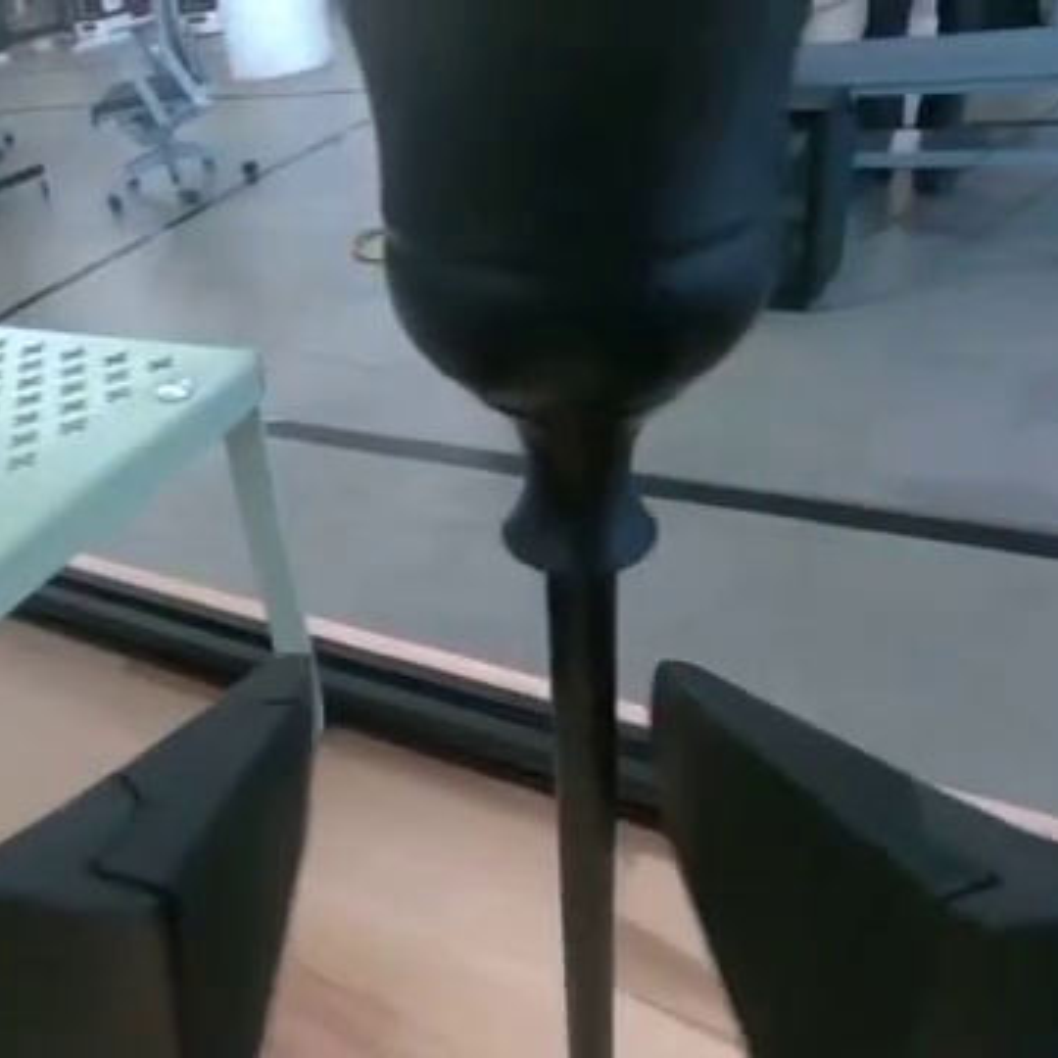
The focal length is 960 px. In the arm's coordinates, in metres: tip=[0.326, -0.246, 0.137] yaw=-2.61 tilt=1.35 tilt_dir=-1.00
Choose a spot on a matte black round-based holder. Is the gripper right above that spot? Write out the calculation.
Matte black round-based holder: pixel (580, 116)
Where the gripper would land: (486, 695)
Offset right in the image ~ 0.014 m
Offset up in the image ~ -0.006 m, after correcting for the viewing angle (in raw pixels, the point is above the landing spot)
Image right, in the arm's axes = (cos(yaw), sin(yaw)) = (cos(-2.61), sin(-2.61)) = (-0.862, -0.507)
Image up, in the arm's axes = (-sin(yaw), cos(yaw)) = (0.507, -0.862)
Move = offset right * image right + offset up * image up = 0.014 * (-0.862, -0.507) + (-0.006) * (0.507, -0.862) = (-0.015, -0.002) m
Goal = tip + move = (0.326, -0.246) + (-0.015, -0.002) = (0.311, -0.248) m
Distance to move = sqrt((-0.015)**2 + (-0.002)**2) = 0.015 m
Lined up (within 0.02 m)? 0.015 < 0.02, so yes
